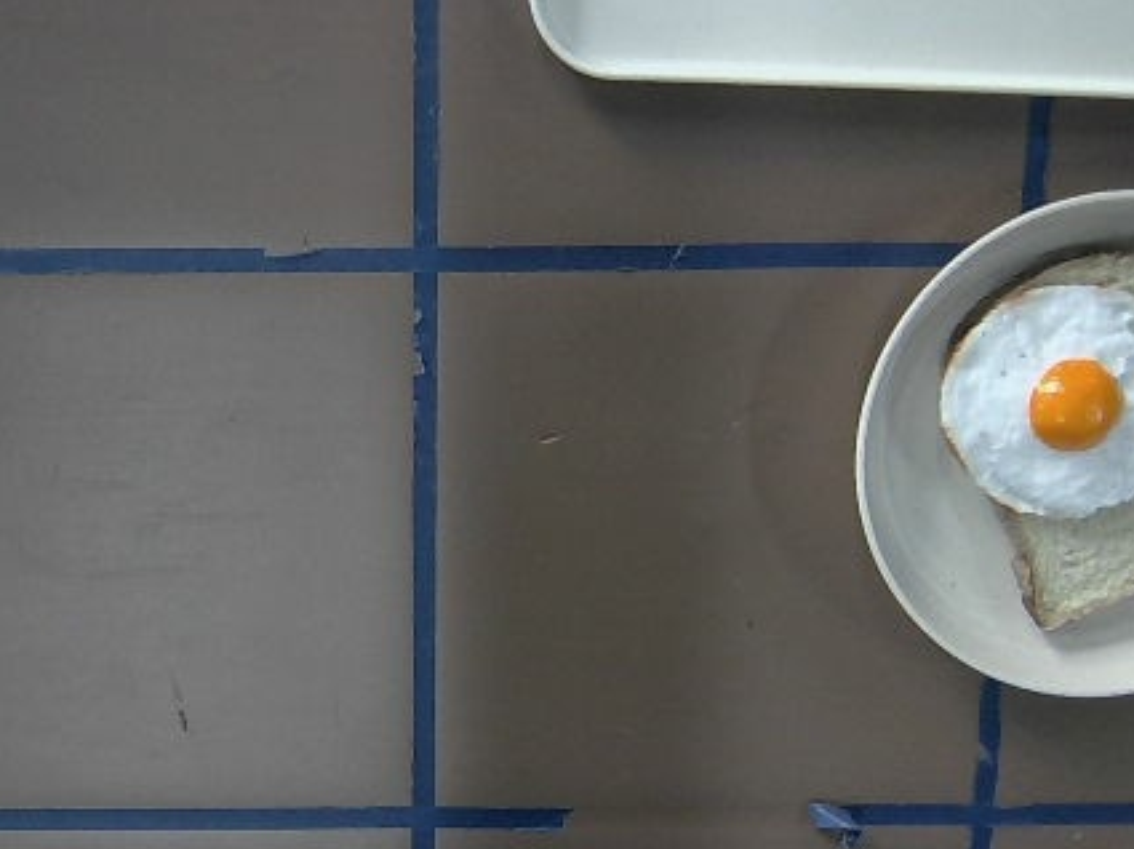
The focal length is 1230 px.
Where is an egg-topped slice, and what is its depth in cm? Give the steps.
Position in the image: (1060, 383)
Opposite edges: (1059, 287), (1059, 516)
Span in the image = 516 - 287 = 229 px
Physical span: about 8.9 cm
Distance = focal length * physical span / span in the image = 1230 * 8.9 / 229 = 47.8 cm
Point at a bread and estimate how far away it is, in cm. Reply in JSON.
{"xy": [1079, 564], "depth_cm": 49.4}
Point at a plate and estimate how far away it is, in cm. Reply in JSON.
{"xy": [935, 535], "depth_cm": 50.3}
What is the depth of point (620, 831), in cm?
53.3
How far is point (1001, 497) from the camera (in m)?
0.48
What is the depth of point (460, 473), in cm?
50.6
